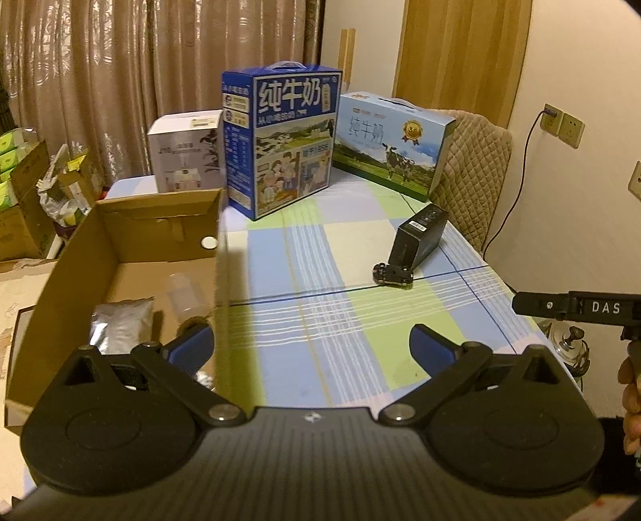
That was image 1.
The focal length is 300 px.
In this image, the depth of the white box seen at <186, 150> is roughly 0.489 m.
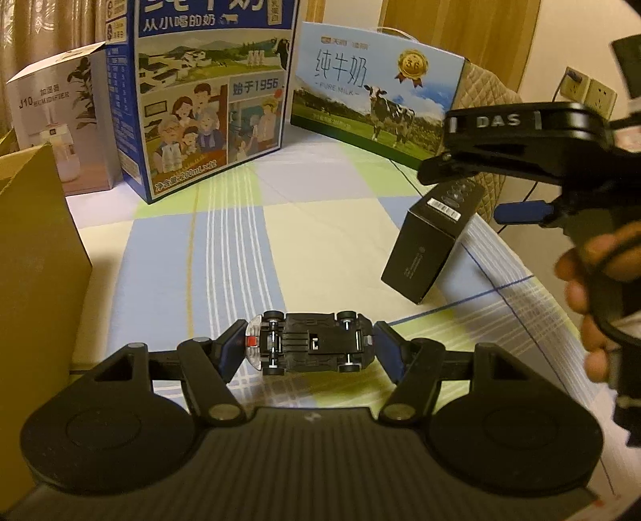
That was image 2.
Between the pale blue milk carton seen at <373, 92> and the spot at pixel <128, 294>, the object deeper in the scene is the pale blue milk carton seen at <373, 92>.
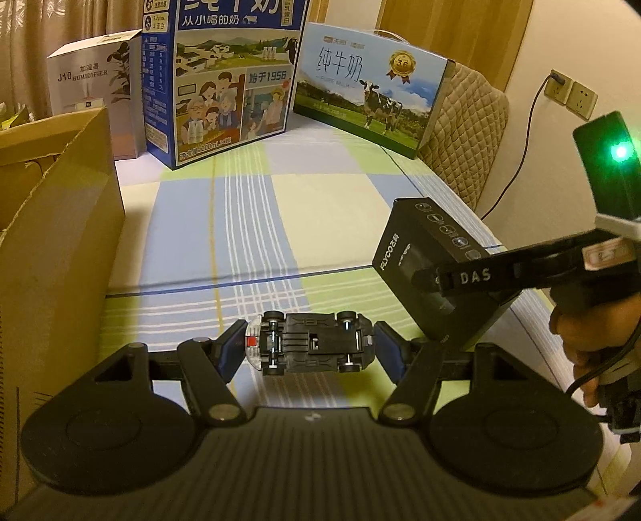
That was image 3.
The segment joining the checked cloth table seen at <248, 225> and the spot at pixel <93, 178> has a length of 0.167 m.
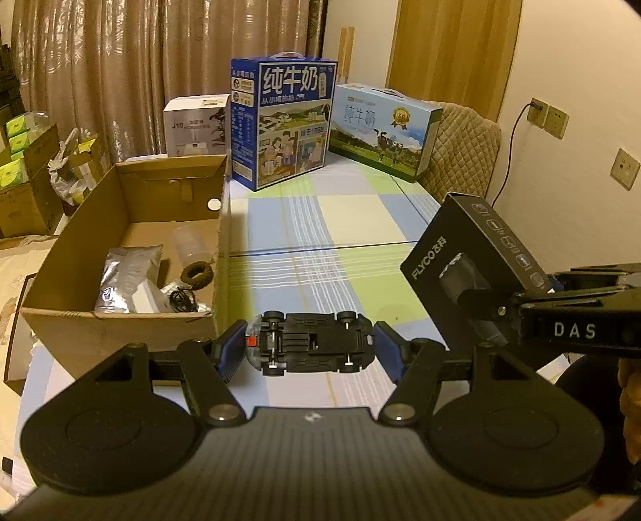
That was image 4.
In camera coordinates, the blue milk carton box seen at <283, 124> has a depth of 0.578 m.
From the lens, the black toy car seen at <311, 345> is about 0.141 m away.
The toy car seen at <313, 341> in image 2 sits 0.140 m from the camera.
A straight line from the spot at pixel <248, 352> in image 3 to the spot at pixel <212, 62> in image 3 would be 0.342 m long.
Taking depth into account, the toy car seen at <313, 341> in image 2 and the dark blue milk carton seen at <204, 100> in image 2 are 0.283 m apart.
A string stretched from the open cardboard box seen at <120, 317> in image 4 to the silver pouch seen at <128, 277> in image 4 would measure 0.163 m.
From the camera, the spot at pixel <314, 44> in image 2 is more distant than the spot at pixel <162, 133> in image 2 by 0.143 m.
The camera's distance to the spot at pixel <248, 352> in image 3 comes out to 0.133 m.
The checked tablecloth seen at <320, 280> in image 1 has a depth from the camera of 0.470 m.
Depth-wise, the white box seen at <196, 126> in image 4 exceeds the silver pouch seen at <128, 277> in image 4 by 0.205 m.
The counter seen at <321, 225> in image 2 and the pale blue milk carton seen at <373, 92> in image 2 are 0.257 m apart.
